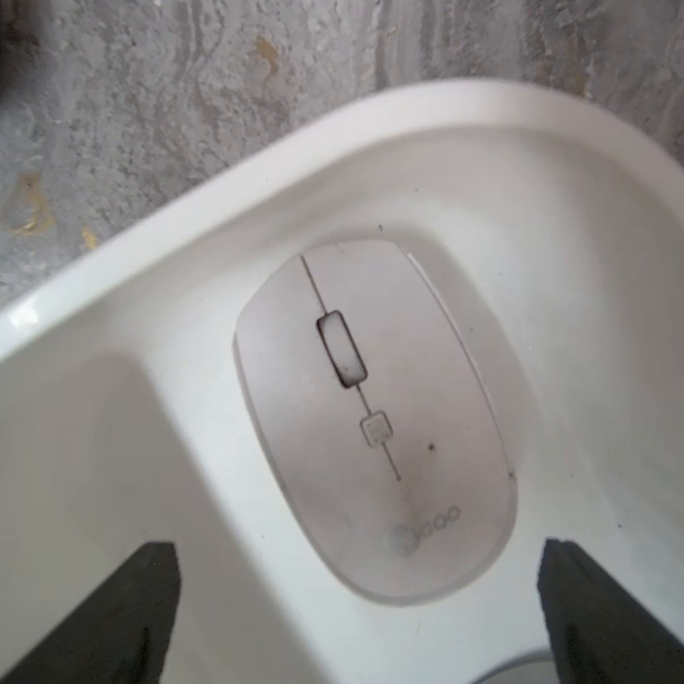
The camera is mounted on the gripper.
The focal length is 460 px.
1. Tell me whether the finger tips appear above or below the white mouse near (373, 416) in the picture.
below
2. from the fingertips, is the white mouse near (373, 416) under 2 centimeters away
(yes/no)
no
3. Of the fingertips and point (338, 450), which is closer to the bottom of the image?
the fingertips
